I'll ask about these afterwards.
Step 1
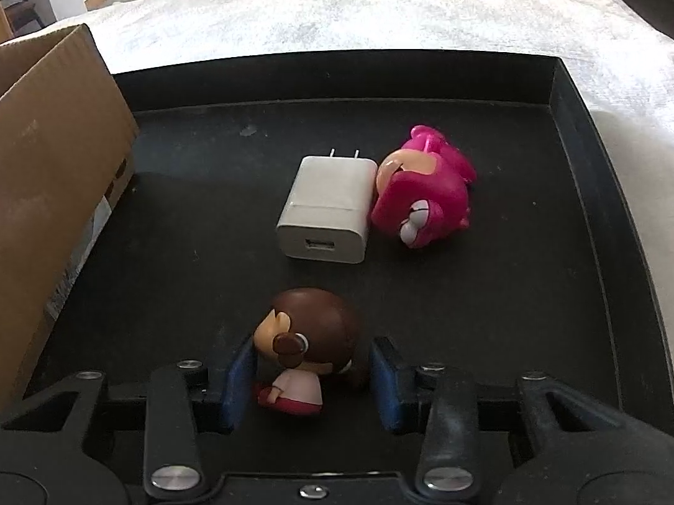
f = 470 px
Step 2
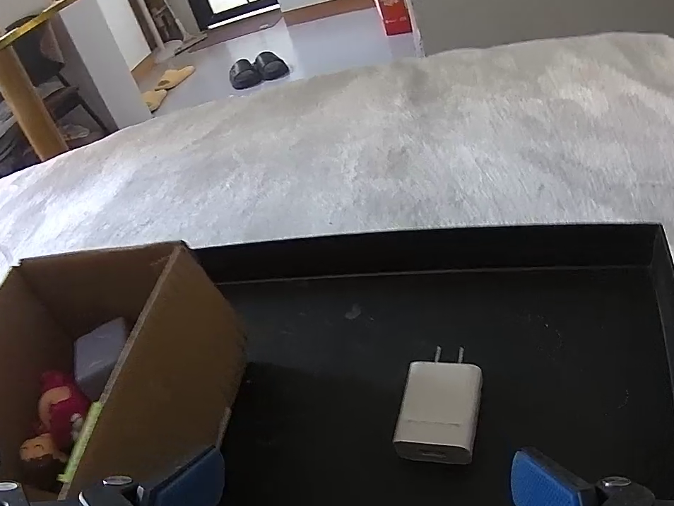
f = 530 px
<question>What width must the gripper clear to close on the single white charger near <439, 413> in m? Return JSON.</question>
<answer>{"answer_m": 0.037}</answer>
